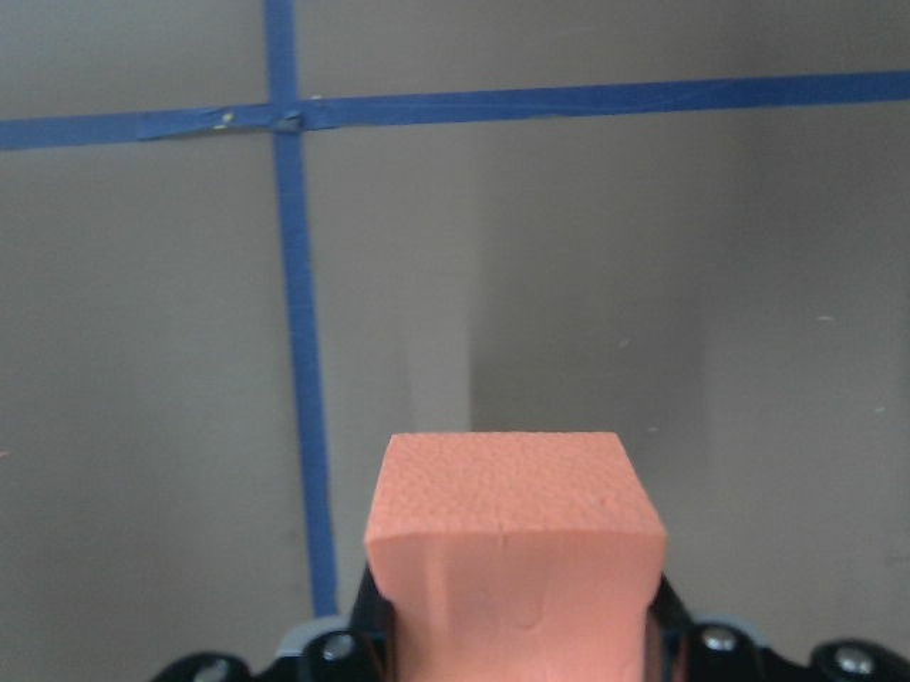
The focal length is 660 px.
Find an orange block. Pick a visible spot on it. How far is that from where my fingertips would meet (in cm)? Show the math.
Where the fingertips would meet: at (507, 581), depth ≈ 16.0 cm
Orange block: at (516, 546), depth ≈ 12.4 cm
Ahead = object depth - fingertip depth = 12.4 - 16.0 = -3.6 cm
Right of the fingertips ≈ -0.1 cm
Down from the fingertips ≈ -2.0 cm
Straight-line distance = √(ahead² + right² + down²) = √((-3.6)² + (-0.1)² + (-2.0)²) = 4.1 cm
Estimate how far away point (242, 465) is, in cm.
23.4
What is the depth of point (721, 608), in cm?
24.1
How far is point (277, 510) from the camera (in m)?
0.24
